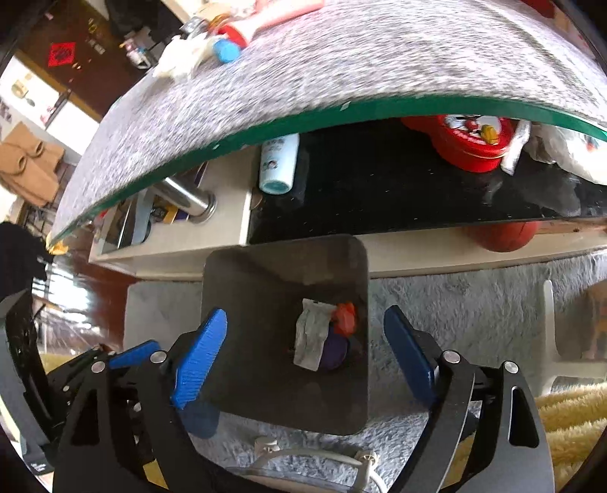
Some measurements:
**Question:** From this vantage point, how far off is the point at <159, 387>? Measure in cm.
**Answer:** 6 cm or so.

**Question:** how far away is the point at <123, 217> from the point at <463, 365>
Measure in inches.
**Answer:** Around 22 in.

